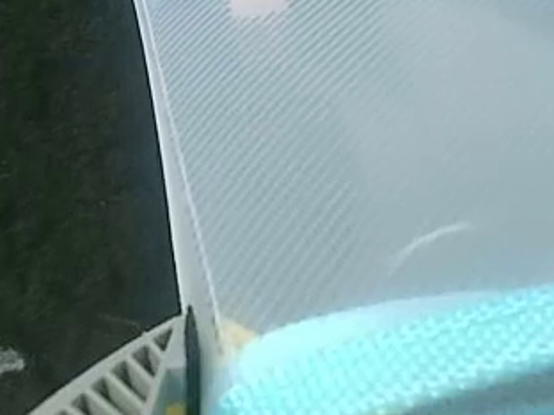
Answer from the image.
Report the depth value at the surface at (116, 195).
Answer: 28.3 cm
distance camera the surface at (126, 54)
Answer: 29.9 cm
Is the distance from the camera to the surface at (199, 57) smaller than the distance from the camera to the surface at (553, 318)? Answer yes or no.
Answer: no
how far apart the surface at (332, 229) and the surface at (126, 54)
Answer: 11.8 cm
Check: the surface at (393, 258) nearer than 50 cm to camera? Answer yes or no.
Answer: yes
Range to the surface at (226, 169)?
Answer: 24.3 cm
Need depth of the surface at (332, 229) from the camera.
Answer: 22.8 cm
